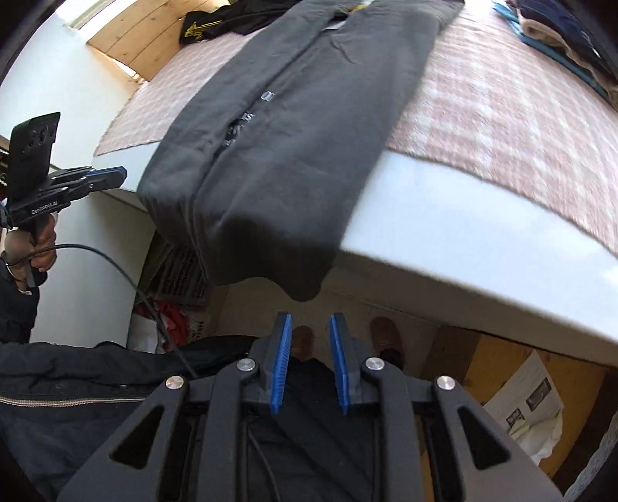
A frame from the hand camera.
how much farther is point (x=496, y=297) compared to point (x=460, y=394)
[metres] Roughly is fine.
approximately 0.08 m
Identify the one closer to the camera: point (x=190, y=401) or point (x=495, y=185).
point (x=190, y=401)
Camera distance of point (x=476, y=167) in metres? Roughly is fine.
approximately 0.16 m
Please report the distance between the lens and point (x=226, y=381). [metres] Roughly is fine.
approximately 0.07 m
